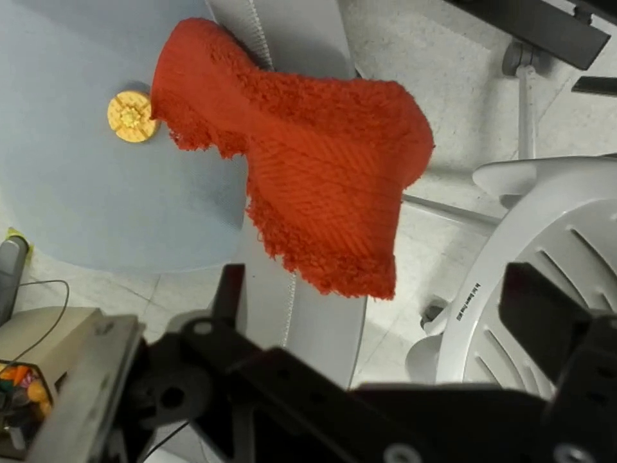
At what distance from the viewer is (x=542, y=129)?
1.036 metres

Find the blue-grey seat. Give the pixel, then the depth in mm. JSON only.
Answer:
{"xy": [94, 186], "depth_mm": 723}

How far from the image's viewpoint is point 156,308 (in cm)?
134.5

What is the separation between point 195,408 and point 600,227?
1.593 ft

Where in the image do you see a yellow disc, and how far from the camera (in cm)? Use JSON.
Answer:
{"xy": [132, 116], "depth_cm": 66.1}

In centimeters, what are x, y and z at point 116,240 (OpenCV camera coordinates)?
(-30.8, 1.4, 74.5)

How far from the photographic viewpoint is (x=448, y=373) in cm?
61.3

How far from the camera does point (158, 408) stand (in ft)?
0.370

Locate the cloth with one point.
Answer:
(332,166)

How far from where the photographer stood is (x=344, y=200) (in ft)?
0.680

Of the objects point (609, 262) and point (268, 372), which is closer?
point (268, 372)

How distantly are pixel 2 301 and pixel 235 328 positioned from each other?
59.14 inches

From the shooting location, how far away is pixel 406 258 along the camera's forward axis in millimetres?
1187

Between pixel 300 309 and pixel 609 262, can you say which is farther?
pixel 609 262

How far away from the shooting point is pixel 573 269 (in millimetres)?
509

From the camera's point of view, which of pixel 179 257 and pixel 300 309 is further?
pixel 179 257

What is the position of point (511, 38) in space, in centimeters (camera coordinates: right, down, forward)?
(42.0, -40.0, 99.2)

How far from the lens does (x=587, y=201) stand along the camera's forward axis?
48.0 centimetres

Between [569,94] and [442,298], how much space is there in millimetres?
542

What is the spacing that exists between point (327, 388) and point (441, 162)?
3.557ft
